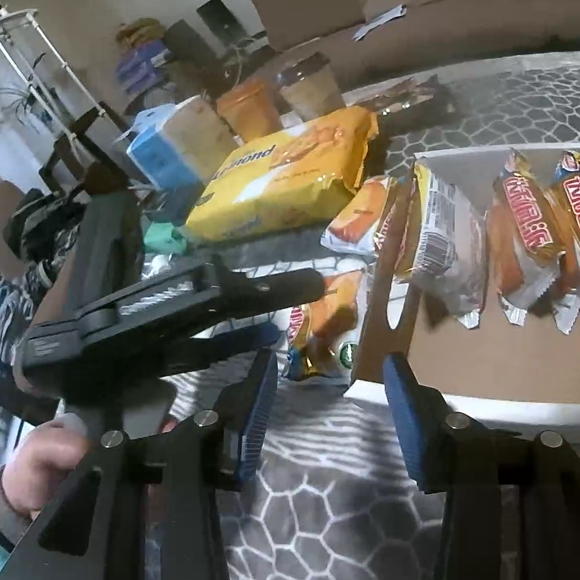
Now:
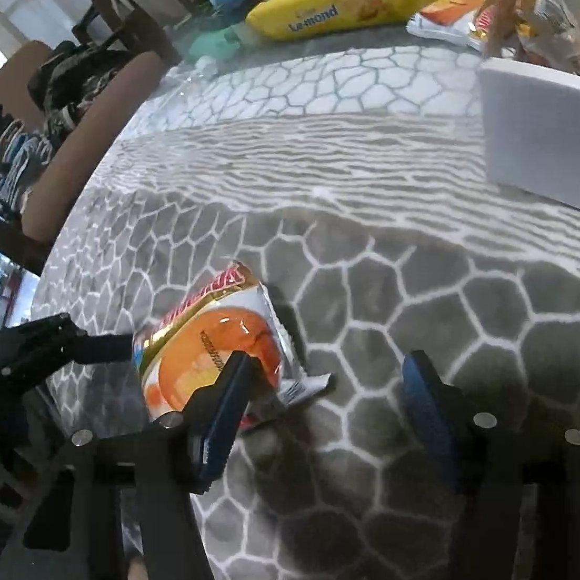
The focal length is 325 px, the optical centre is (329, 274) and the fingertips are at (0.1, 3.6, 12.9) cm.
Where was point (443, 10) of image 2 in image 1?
[349, 224]
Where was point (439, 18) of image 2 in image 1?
[346, 233]
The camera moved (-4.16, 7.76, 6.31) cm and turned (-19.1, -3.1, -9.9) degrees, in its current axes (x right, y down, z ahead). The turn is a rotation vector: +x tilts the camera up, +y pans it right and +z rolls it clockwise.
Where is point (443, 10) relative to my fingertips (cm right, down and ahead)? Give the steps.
In image 1: (349, 224)
Lens distortion: too large to triangulate
Depth by eye ≈ 17.0 cm
Right of the camera ≈ 8.5 cm
Down from the camera ≈ -19.6 cm
Offset = (right, down, depth) - fingertips = (8.5, -19.6, 17.0) - (0.1, 3.6, 12.9) = (8.4, -23.2, 4.1) cm
If I closed now, would that point be between the fingertips? no
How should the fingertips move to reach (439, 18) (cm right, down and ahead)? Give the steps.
In image 1: (346, 233)
Lens distortion: too large to triangulate
Depth by eye ≈ 17.4 cm
Right of the camera ≈ 8.1 cm
Down from the camera ≈ -18.9 cm
Offset = (right, down, depth) - fingertips = (8.1, -18.9, 17.4) - (0.1, 3.6, 12.9) = (8.0, -22.5, 4.5) cm
If I closed now, would that point be between the fingertips? no
